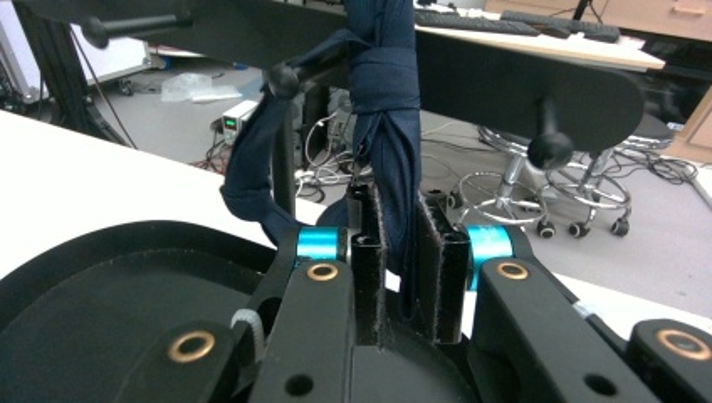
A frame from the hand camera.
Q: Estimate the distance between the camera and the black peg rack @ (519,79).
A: 110 millimeters
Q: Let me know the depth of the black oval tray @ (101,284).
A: 249 millimeters
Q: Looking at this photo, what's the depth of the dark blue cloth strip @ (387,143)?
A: 94 millimeters
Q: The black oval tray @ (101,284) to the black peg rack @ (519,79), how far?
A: 280 millimeters
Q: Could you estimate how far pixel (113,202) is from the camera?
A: 323 millimeters
